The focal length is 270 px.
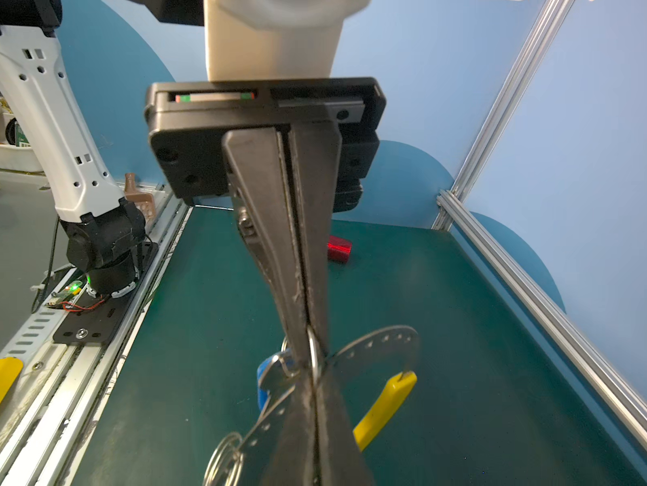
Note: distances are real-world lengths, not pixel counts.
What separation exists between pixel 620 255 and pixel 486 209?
280 mm

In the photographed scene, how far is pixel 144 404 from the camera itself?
1.103ft

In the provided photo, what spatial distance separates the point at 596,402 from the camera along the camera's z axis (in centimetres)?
48.0

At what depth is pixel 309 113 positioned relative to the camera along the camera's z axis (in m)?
0.105

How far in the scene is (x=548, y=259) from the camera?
589mm

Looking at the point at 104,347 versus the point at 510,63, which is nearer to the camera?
the point at 104,347

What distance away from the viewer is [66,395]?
0.322 m

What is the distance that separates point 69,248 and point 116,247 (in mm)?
57

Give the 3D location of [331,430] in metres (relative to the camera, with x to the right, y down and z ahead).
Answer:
(0.002, 0.043, 0.069)

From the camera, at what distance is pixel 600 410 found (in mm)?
476

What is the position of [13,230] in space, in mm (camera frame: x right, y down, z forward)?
(-582, -22, 473)

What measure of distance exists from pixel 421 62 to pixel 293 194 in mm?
662

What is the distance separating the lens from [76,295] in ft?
1.338

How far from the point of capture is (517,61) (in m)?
0.625

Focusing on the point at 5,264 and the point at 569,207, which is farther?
the point at 569,207

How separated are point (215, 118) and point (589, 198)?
2.209ft
